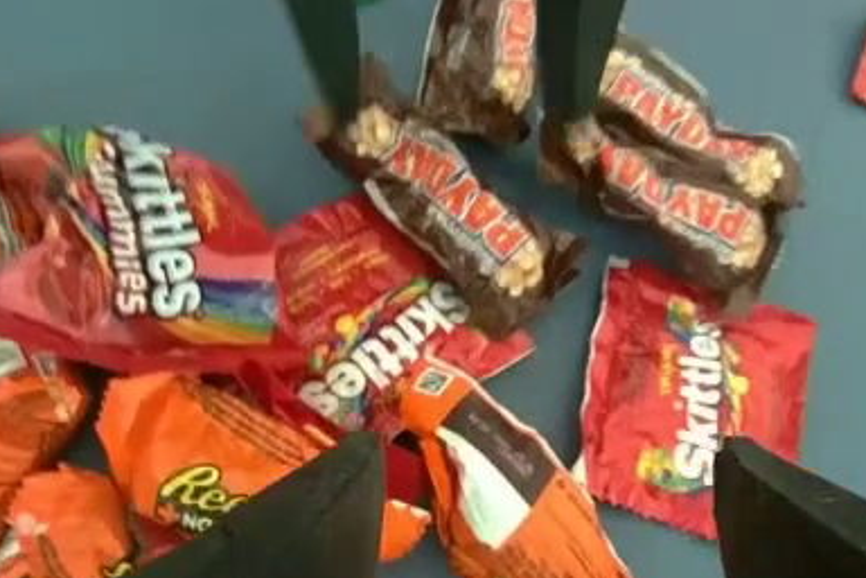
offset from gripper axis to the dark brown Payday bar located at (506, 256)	left 0.2 inches / up 0.2 inches
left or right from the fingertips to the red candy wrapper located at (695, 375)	right
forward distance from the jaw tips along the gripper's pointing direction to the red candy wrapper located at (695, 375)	4.3 inches
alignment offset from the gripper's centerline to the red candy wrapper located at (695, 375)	right 2.1 inches / down 1.3 inches
